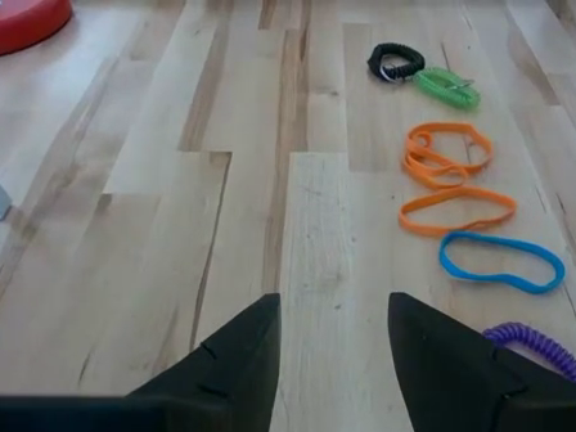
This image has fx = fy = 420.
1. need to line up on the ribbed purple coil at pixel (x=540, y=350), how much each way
11.4 centimetres right, 7.3 centimetres down.
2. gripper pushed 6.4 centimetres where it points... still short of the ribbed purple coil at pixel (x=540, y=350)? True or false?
True.
